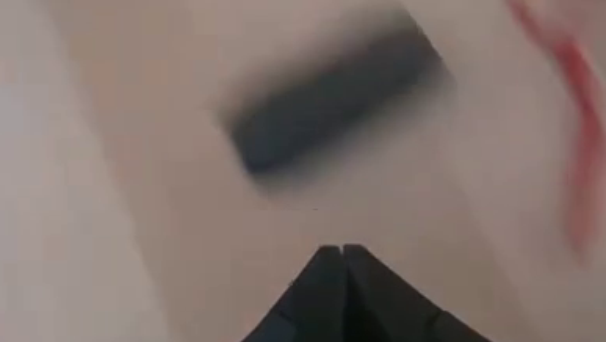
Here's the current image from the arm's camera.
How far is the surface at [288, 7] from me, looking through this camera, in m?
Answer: It's about 0.158 metres away.
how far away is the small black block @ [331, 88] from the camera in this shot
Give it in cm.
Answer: Roughly 15.1 centimetres from the viewpoint.
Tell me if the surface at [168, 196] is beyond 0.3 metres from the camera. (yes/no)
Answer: No.
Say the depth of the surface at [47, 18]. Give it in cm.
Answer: I'd estimate 17.6 centimetres.
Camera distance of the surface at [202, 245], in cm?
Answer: It's roughly 15.3 centimetres from the lens.
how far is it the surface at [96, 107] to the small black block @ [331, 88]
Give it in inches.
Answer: About 3.1 inches apart.
